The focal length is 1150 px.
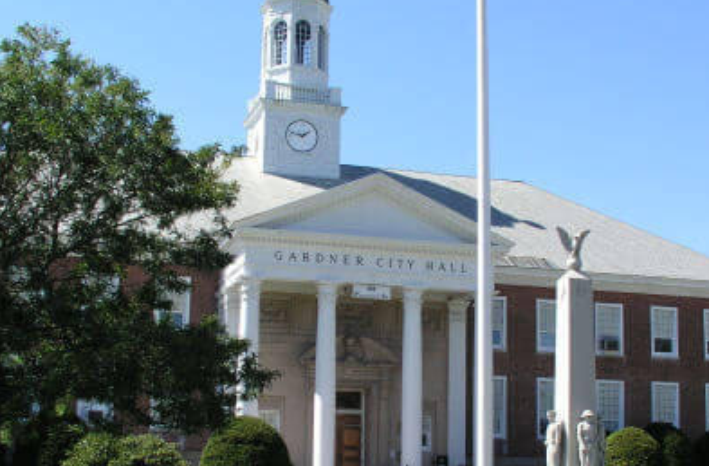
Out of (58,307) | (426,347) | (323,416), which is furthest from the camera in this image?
(426,347)

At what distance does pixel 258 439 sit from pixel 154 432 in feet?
31.2

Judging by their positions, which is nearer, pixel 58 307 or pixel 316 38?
pixel 58 307

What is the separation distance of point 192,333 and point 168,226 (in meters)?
2.10

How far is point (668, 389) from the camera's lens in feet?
154

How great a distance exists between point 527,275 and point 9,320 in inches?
1146

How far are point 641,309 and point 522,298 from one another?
5.38 meters

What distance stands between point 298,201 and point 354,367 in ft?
25.2

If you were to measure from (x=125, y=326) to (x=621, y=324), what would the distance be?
1240 inches

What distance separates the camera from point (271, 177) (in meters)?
46.0

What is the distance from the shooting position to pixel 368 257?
38.7 m

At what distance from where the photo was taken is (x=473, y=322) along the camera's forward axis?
44244 millimetres

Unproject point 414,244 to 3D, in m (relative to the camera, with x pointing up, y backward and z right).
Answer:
(-0.40, -39.04, 2.02)

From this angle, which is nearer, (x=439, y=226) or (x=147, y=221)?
(x=147, y=221)

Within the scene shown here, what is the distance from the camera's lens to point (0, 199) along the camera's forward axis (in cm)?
1998

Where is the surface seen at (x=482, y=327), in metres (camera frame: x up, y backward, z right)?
(-1.68, -20.45, 2.27)

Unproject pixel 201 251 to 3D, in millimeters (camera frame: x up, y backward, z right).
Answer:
(-346, -20932, -2803)

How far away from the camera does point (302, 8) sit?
47499mm

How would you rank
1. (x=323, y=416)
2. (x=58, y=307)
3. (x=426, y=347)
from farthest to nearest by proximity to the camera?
(x=426, y=347) → (x=323, y=416) → (x=58, y=307)

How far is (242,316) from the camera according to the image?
3764cm

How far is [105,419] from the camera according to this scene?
803 inches

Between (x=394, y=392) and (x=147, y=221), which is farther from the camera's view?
(x=394, y=392)

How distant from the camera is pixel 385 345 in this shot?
42651 mm
